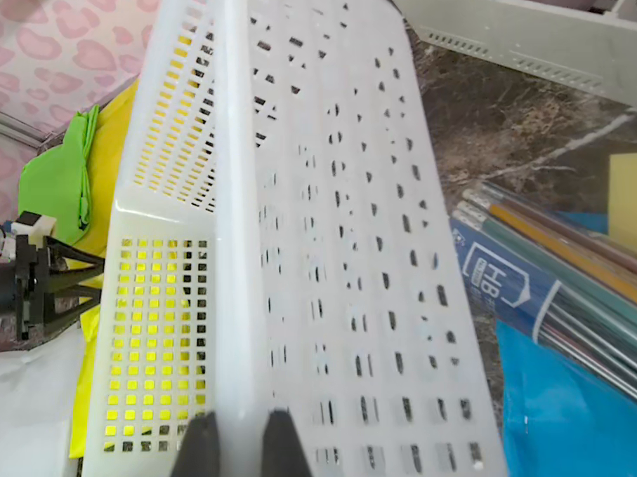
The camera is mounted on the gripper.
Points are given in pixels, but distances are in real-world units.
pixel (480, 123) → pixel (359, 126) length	9.8 inches
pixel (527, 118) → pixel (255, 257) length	12.8 inches
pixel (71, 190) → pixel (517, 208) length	23.4 inches
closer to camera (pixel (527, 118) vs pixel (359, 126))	Pixel (359, 126)
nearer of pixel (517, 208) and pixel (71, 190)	Pixel (517, 208)
